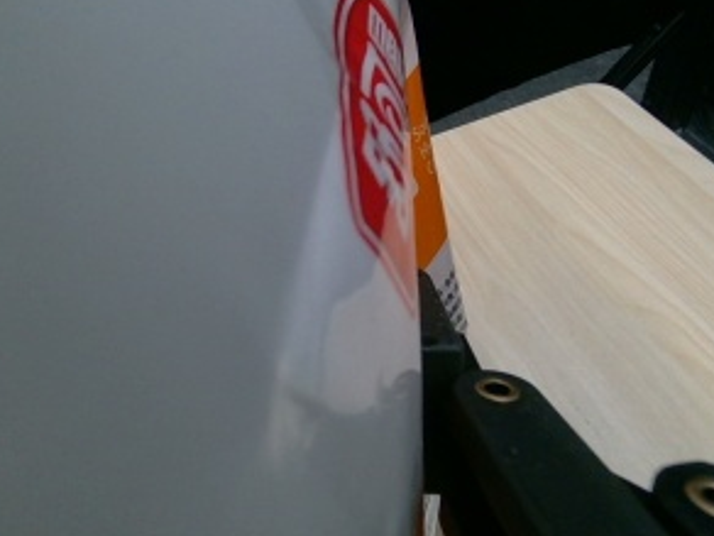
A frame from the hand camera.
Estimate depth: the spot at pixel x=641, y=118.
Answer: 42.3 cm
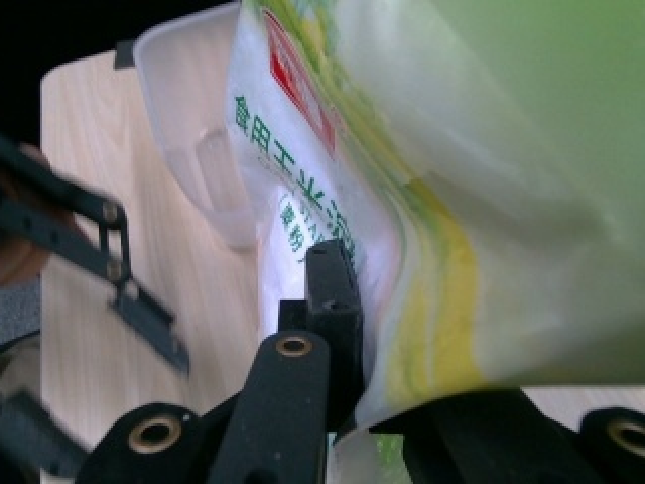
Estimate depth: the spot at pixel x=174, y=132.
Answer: 32.3 cm
